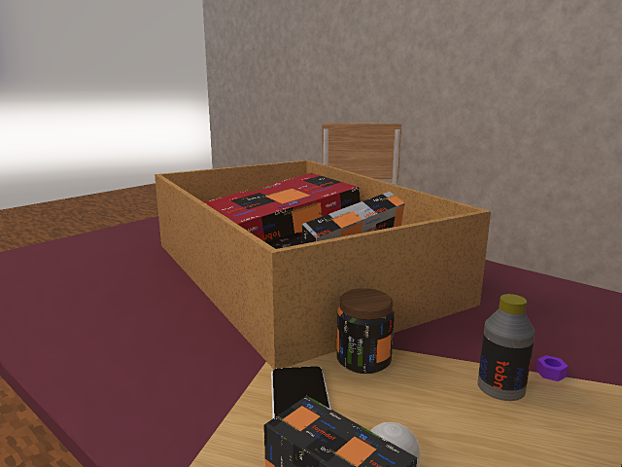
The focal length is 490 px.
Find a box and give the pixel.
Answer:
(286,204)

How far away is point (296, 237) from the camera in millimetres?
1031

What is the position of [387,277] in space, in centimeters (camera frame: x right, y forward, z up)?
(11.3, 72.9, -6.6)

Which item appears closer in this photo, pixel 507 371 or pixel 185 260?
pixel 507 371

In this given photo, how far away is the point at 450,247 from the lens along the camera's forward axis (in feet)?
2.57

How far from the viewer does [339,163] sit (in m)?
2.69

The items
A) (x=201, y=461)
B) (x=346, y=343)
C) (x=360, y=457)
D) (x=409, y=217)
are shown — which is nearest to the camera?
(x=360, y=457)

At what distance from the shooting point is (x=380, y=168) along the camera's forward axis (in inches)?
105.66

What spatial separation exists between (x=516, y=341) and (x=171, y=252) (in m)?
0.75

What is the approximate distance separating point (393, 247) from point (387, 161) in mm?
2014

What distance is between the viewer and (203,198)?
3.847 feet

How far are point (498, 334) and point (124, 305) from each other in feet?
2.00

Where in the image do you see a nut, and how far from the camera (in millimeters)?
(552, 368), 645 millimeters

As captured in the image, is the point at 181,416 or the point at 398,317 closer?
the point at 181,416

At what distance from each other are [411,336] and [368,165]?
2001mm

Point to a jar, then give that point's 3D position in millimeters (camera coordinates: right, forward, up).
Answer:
(364, 330), at (70, 636, -125)

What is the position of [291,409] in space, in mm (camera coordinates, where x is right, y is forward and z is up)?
(-19, 479, -171)

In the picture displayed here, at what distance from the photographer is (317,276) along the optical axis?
66.3 cm

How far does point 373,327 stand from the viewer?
2.082 feet

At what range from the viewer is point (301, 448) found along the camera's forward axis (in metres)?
0.43

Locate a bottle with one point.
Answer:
(506,350)
